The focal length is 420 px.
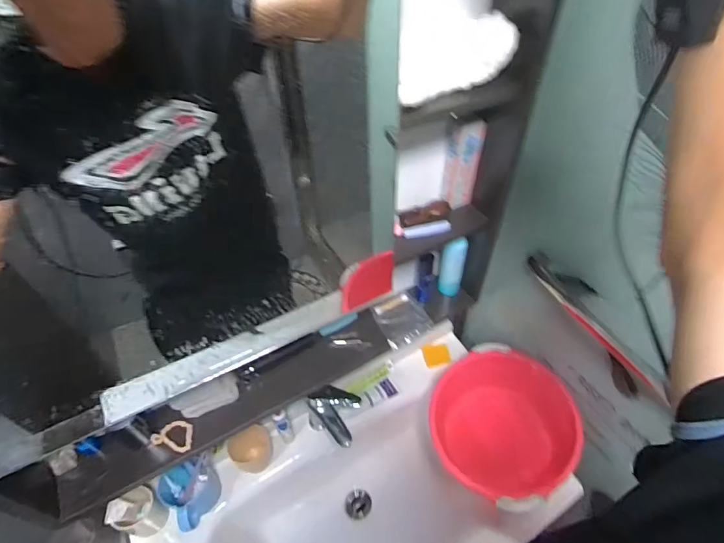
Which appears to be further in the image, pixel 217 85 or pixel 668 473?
pixel 217 85

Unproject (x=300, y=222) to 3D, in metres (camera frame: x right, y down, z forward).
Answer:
(-0.291, -0.237, 2.116)

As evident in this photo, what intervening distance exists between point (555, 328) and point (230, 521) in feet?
2.527

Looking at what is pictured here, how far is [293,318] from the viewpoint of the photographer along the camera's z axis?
1124mm

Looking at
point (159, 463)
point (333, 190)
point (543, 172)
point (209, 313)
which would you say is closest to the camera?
point (159, 463)

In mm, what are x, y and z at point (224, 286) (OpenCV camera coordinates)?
(-325, 37, 1059)

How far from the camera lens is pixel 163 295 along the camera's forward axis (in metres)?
0.991

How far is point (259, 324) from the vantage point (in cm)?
110.5

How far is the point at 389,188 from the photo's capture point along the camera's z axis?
1.052 meters

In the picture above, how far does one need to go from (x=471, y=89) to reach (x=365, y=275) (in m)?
0.576

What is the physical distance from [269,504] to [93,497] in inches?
14.17

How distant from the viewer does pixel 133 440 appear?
68.0 centimetres

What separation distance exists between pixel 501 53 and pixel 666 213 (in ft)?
1.010

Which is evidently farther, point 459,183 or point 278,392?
point 278,392

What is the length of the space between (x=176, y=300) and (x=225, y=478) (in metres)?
0.400

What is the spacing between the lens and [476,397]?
90.7 centimetres

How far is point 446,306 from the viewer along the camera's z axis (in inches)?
35.23

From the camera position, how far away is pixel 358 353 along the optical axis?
0.794 metres

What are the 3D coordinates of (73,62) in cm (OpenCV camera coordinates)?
(-39.7, -29.0, 63.8)

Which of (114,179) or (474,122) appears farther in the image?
(114,179)

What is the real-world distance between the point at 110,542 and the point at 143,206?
59.0cm

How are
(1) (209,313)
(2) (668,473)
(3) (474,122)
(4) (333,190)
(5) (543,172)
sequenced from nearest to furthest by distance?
(2) (668,473) < (3) (474,122) < (5) (543,172) < (1) (209,313) < (4) (333,190)

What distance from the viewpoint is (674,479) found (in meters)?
0.234
